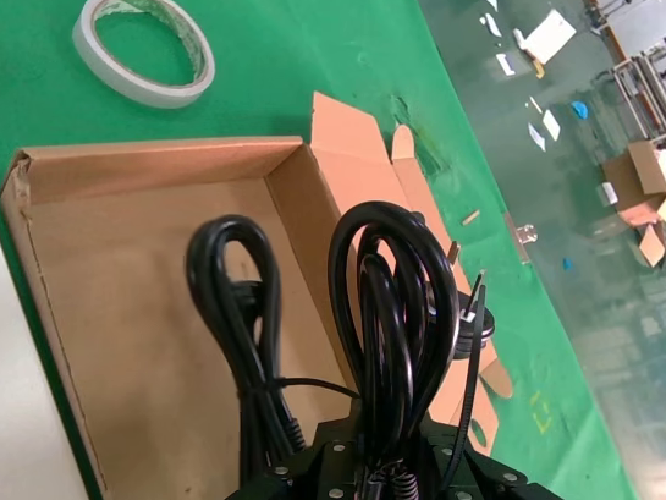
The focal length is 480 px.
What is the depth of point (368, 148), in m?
0.447
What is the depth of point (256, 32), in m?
0.437
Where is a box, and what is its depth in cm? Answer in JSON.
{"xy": [644, 175], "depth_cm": 369.1}
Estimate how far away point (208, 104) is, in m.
0.366
